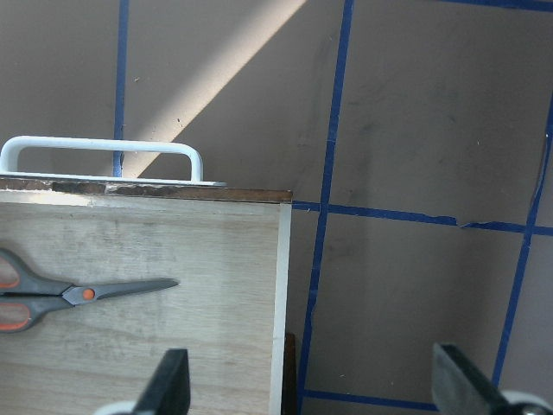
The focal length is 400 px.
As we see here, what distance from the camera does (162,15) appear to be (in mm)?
432

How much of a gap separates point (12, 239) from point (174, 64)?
0.785ft

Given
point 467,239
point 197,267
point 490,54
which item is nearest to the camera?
point 197,267

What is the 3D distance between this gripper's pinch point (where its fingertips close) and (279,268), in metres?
0.166

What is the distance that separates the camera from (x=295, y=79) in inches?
17.29

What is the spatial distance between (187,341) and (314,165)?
22.8 centimetres

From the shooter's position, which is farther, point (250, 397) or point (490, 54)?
point (490, 54)

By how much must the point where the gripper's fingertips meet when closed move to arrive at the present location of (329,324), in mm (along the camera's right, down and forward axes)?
(51, 82, 325)

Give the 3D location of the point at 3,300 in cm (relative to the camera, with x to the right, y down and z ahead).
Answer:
(-24.7, 8.2, 35.9)

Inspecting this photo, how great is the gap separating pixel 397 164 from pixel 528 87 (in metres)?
0.160

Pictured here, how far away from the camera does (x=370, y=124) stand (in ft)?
1.457

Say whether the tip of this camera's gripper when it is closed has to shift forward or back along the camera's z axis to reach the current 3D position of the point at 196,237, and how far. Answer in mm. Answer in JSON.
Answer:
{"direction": "forward", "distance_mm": 202}

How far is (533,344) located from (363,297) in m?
0.214

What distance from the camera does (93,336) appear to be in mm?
367

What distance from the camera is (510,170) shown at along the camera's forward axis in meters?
0.447

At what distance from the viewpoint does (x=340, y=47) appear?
432 mm

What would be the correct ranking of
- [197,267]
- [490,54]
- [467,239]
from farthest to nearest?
1. [467,239]
2. [490,54]
3. [197,267]

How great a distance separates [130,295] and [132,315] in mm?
18

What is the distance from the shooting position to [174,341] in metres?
0.366

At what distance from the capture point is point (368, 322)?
484mm

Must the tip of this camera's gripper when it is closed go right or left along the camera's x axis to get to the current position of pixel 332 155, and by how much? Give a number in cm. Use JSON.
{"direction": "right", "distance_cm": 4.9}

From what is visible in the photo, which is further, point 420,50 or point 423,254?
point 423,254

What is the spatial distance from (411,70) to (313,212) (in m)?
0.188

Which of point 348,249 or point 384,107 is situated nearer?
point 384,107

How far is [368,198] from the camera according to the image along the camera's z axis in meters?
0.458

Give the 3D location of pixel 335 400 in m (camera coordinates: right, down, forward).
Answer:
(0.073, 0.240, 0.503)

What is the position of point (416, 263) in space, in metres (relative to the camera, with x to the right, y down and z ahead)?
(0.163, 0.063, 0.469)
